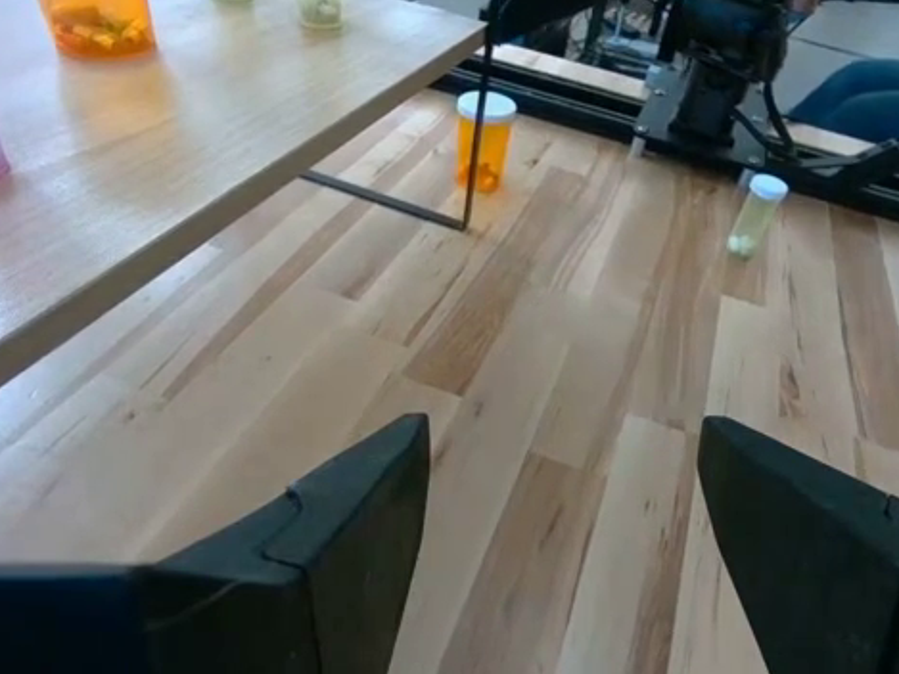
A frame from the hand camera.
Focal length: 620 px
Operator: Which is nearer to the fingertips of the gripper, the orange bottle @ 100,23 or the small yellowish bottle @ 769,190?
Robot: orange bottle
Operator: distance gripper fingertips→the white cap @ 501,106? Use millimetres.
Robot: 428
